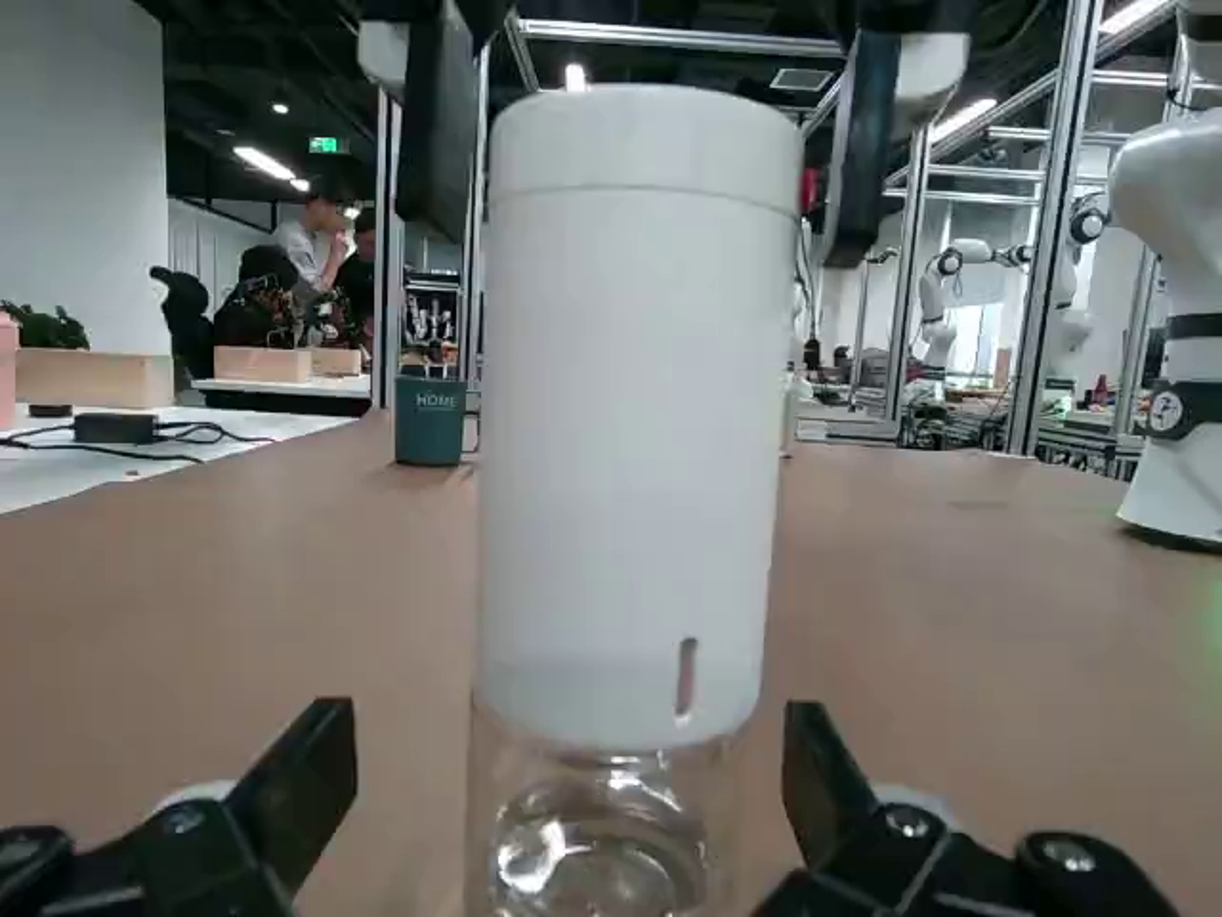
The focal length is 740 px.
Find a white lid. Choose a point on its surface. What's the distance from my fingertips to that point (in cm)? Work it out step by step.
Where the fingertips would meet: at (575, 709), depth ≈ 15.6 cm
White lid: at (676, 138), depth ≈ 11.2 cm
Forward = object depth - fingertip depth = 11.2 - 15.6 = -4.4 cm
Right of the fingertips ≈ 1.8 cm
Down from the fingertips ≈ -10.1 cm
Total distance = √(forward² + right² + down²) = √((-4.4)² + 1.8² + (-10.1)²) = 11.2 cm
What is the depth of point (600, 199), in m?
0.11
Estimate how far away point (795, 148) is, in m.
0.13
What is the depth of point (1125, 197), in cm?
69.6
